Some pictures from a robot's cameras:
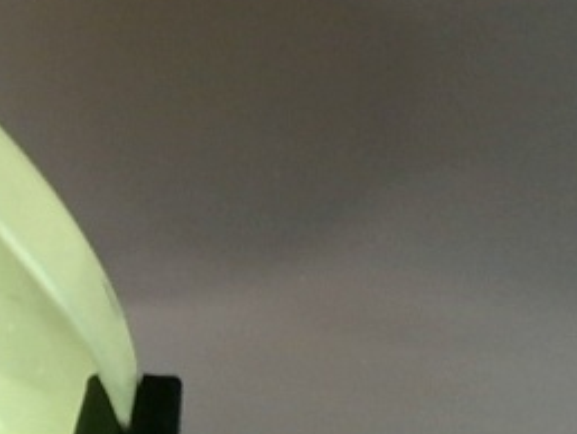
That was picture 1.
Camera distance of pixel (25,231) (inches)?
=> 4.9 inches
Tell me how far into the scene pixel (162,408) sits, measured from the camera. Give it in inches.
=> 5.9 inches
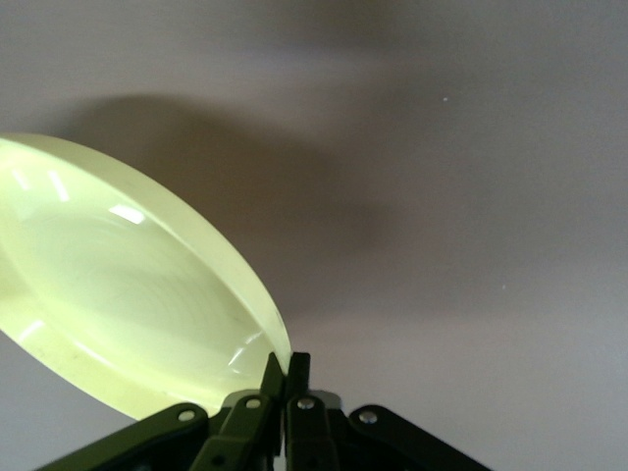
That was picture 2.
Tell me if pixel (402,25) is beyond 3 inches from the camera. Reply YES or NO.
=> YES
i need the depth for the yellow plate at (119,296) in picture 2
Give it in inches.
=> 7.1 inches
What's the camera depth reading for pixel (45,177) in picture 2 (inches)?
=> 5.6 inches
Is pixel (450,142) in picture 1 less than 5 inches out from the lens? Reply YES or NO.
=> NO
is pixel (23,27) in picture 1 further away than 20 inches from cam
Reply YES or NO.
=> NO
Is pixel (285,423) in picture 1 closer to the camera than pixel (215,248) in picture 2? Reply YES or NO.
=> NO
